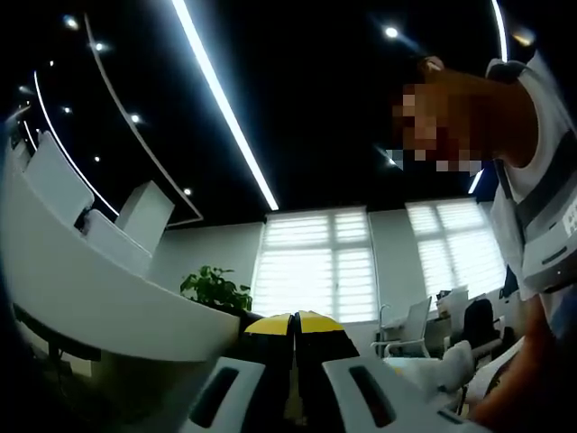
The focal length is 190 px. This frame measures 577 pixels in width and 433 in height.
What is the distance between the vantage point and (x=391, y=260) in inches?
90.01

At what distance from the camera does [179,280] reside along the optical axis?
2887mm

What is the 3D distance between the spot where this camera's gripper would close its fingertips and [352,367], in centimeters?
7.9

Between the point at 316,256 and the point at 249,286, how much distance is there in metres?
1.057

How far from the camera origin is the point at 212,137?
7.465 ft

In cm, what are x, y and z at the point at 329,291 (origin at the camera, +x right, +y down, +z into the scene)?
(44.1, 92.4, 232.2)

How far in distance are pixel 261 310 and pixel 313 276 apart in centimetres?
85.7

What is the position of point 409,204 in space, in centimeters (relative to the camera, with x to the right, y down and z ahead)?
(185.3, -24.9, 271.1)

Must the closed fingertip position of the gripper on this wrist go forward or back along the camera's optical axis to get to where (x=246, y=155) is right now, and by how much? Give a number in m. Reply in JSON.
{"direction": "forward", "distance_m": 1.947}

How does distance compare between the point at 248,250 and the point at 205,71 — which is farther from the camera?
the point at 248,250

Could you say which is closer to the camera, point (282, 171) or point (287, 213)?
point (282, 171)

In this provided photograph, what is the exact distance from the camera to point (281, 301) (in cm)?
239.3

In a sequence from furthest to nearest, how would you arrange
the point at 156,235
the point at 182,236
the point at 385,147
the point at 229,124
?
the point at 182,236 > the point at 156,235 > the point at 385,147 > the point at 229,124

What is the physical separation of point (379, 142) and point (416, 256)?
5.223 ft

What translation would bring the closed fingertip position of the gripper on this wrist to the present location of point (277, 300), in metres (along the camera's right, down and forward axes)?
(-0.237, 1.035, 2.289)

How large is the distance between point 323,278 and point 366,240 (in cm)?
82.3

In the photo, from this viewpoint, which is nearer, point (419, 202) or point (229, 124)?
point (229, 124)

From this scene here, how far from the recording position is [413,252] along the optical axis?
2249 mm

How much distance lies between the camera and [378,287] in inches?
84.19

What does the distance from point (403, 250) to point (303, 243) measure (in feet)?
4.821

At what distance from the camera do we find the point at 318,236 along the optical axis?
9.424 ft

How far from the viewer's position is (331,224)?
2.946 meters

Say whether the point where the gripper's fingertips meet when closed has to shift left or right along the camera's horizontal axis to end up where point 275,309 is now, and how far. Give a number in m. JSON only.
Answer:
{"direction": "left", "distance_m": 0.258}

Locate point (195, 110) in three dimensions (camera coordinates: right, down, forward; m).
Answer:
(-1.292, -1.410, 1.944)

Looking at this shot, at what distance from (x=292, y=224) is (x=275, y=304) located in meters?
1.318

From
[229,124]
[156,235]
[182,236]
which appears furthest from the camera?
[182,236]

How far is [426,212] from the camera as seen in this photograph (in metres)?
2.528
